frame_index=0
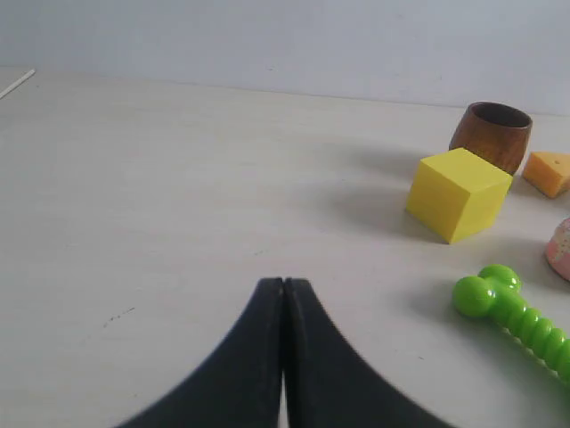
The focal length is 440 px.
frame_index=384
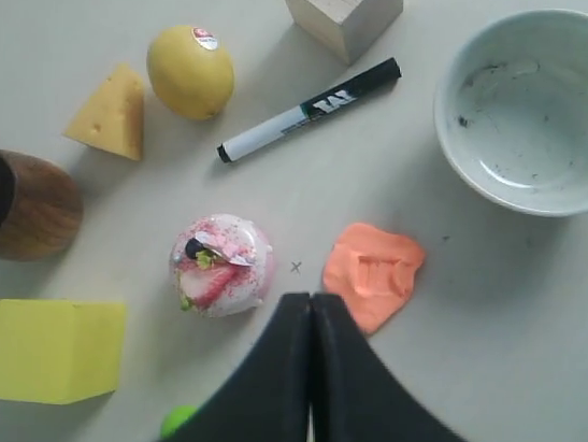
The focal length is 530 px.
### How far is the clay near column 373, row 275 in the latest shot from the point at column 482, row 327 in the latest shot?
~7.7 centimetres

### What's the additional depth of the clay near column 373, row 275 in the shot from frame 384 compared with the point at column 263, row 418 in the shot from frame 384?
~28.8 centimetres

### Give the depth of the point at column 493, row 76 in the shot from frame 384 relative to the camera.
~35.0 centimetres

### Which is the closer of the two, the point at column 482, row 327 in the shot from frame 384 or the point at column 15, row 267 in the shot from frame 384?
the point at column 482, row 327 in the shot from frame 384

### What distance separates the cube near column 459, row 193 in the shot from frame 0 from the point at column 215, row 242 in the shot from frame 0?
~21.4 centimetres

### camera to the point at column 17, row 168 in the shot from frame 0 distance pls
~45.1 centimetres

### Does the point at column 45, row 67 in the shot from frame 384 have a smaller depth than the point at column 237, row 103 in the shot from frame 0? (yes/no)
yes

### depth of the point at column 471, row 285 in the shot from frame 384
~35.2 centimetres

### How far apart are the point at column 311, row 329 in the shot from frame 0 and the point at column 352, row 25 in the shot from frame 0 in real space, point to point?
~57.9 centimetres

